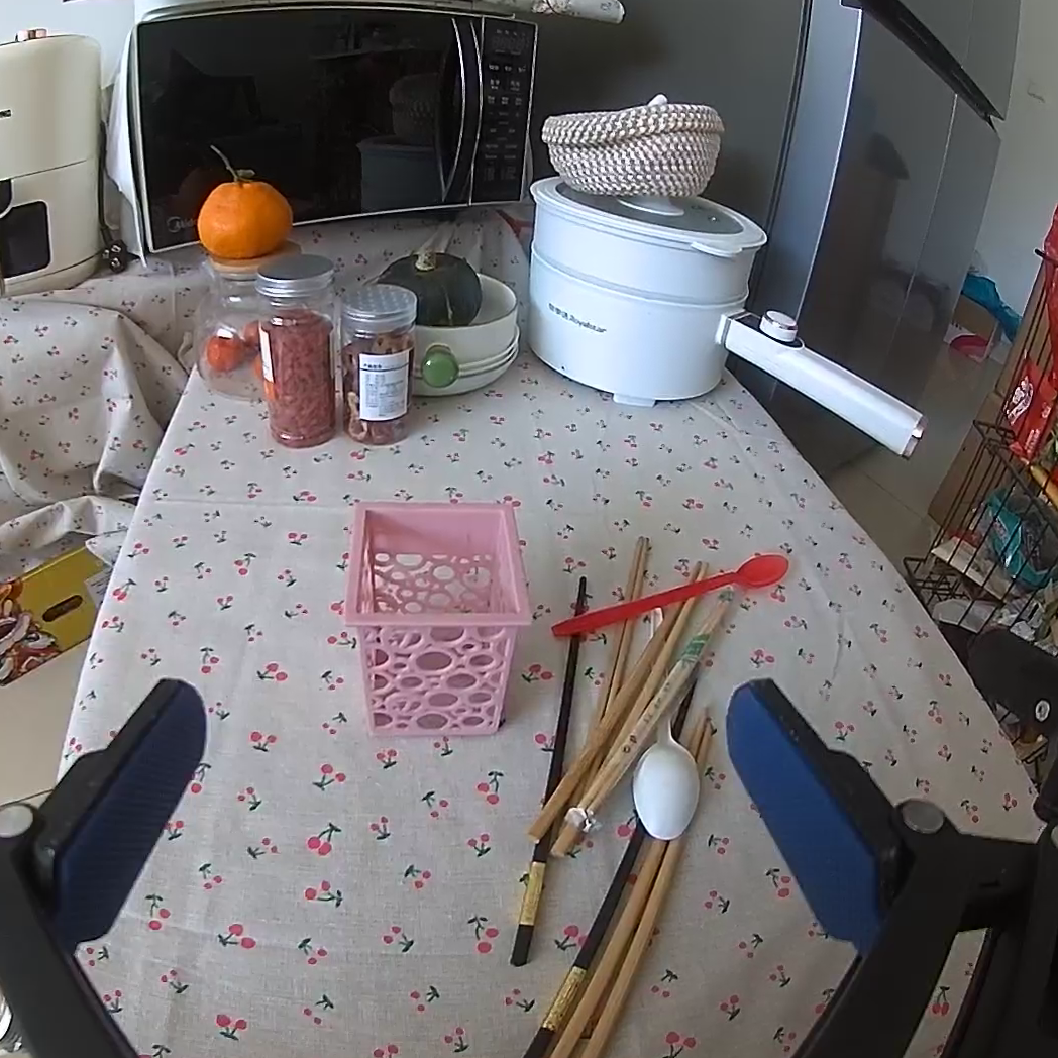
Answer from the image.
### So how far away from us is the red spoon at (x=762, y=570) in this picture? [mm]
404 mm

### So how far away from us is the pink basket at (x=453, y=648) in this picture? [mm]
261 mm

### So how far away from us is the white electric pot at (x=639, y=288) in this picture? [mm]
493 mm

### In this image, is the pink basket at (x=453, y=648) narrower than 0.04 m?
No

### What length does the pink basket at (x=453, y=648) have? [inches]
4.7 in

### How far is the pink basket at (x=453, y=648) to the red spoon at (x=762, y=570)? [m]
0.260 m

